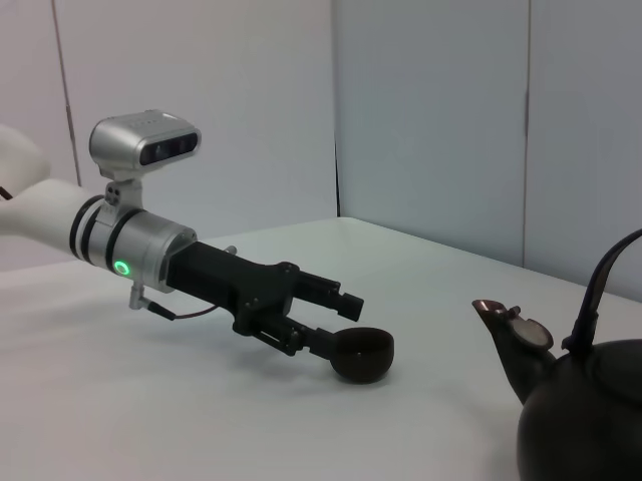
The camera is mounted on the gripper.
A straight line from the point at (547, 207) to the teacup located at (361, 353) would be fourteen inches long.
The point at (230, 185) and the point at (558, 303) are twenty inches apart.
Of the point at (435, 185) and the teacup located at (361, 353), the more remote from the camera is the point at (435, 185).
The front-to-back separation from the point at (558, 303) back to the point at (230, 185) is twelve inches.
